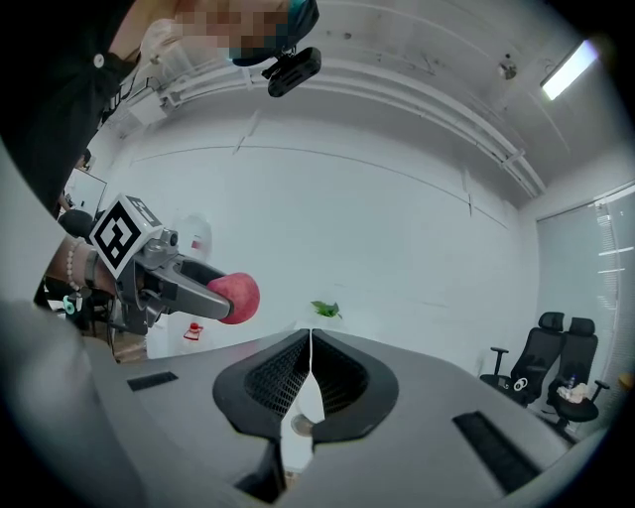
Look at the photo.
How far off is point (245, 232) from whoever took this picture?
A) 4.208 m
B) 0.556 m
C) 2.144 m
D) 1.092 m
Answer: D
What distance is point (297, 294) from the camera at?
A) 2.129 m
B) 1.034 m
Answer: B
Tell me how far it is between point (317, 213) and point (246, 258).
A) 0.145 m
B) 0.303 m
C) 0.634 m
Answer: C
What depth would a depth sensor at the camera report for point (317, 213)?
A) 0.708 m
B) 1.092 m
Answer: B
